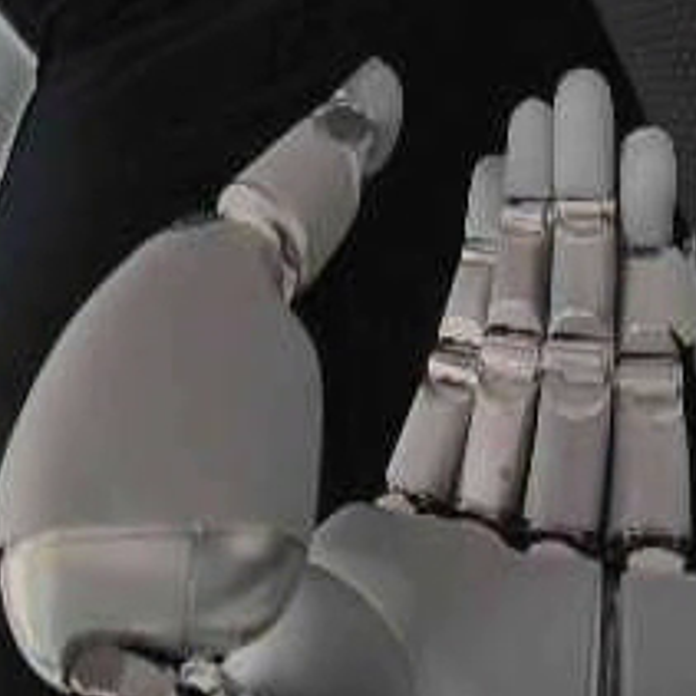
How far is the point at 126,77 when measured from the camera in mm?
1093

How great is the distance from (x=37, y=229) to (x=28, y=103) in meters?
0.48

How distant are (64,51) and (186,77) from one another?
69.1 cm

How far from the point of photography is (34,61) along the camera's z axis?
3.992 ft

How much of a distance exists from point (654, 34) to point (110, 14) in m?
1.56

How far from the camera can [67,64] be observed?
1224 mm

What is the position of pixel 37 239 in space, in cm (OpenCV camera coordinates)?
(-86.6, -21.1, 107.0)

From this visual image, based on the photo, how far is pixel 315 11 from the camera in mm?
922

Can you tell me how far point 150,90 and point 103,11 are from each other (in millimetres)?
493

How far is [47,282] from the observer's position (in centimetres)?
101.9

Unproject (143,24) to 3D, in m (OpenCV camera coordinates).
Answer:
(-0.632, -0.757, 1.128)

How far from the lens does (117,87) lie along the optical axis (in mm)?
1098

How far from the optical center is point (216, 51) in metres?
1.00

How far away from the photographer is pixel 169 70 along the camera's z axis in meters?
1.04

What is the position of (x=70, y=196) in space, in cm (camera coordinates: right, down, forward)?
(-75.5, -30.2, 105.8)

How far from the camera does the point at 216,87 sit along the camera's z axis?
0.96 metres
